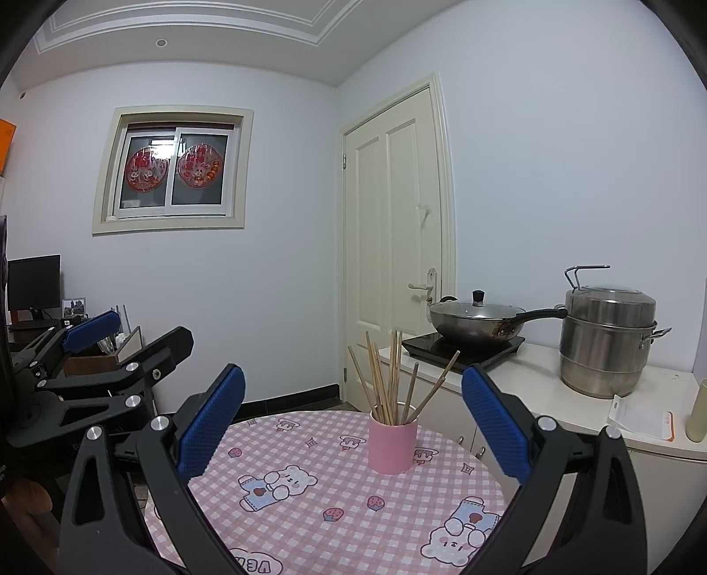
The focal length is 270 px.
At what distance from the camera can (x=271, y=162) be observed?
5.438 feet

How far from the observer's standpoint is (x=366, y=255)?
1.686 metres

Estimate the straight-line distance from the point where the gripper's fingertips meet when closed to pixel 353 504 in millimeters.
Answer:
337

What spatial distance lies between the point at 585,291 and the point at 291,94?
2147 mm

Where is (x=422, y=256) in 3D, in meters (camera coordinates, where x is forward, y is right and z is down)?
(1.301, 0.341, -0.154)

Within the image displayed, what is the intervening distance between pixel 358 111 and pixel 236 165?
0.930 meters

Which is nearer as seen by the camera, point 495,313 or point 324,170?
point 495,313

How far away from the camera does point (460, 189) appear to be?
42.55 inches

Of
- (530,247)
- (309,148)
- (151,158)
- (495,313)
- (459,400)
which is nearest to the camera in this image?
(459,400)

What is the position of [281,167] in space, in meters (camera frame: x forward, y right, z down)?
(1.696, -0.481, -0.820)

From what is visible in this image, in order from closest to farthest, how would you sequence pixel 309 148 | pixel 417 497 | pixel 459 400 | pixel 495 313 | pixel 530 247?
1. pixel 417 497
2. pixel 459 400
3. pixel 495 313
4. pixel 530 247
5. pixel 309 148

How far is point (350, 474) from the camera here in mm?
383

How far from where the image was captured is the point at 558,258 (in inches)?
29.19

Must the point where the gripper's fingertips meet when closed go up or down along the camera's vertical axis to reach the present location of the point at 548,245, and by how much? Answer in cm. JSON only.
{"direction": "up", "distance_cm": 18.7}

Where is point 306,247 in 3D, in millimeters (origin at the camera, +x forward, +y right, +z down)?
(1837, -309, -275)

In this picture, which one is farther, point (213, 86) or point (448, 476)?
point (213, 86)

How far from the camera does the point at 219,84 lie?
1361 millimetres

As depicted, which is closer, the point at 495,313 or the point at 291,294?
the point at 495,313

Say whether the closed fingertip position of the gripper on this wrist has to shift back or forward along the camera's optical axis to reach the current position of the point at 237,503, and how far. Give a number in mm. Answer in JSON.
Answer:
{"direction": "forward", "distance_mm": 158}

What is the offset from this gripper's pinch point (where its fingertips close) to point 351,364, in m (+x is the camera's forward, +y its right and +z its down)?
(1.764, -0.010, 0.502)

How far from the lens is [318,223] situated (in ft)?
6.132

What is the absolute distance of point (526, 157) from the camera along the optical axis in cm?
79.2

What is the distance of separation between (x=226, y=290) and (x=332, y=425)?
129.3 centimetres

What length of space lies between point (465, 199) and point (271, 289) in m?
1.271

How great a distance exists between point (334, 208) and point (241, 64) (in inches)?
55.11

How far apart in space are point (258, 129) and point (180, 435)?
6.511 feet

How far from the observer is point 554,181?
28.20 inches
